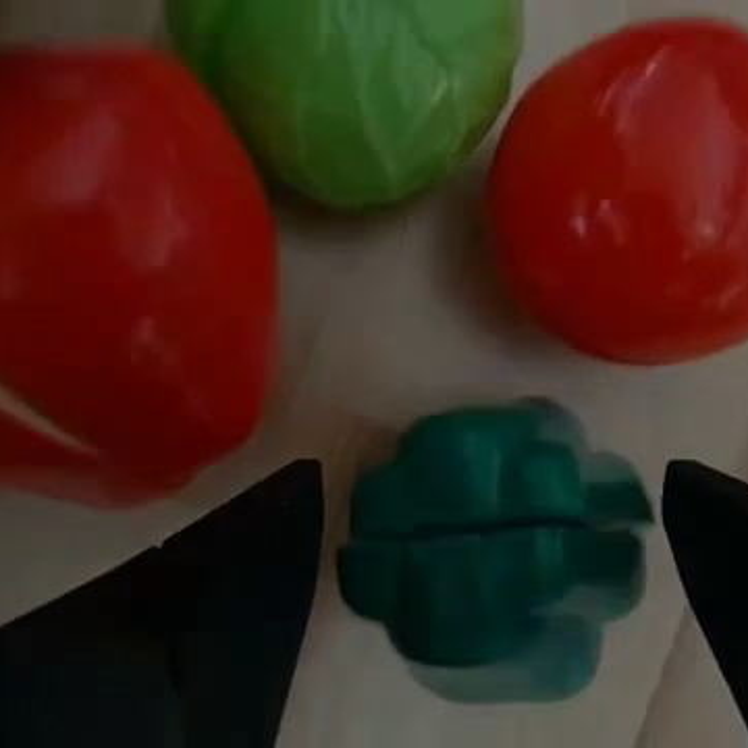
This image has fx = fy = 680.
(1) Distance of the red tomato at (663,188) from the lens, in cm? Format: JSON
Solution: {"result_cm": 9.4}
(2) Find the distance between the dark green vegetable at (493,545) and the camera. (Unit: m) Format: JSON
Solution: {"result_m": 0.091}
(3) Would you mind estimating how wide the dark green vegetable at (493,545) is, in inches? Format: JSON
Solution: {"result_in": 1.7}
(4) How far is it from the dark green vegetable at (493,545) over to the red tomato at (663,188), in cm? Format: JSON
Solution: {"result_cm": 5.5}
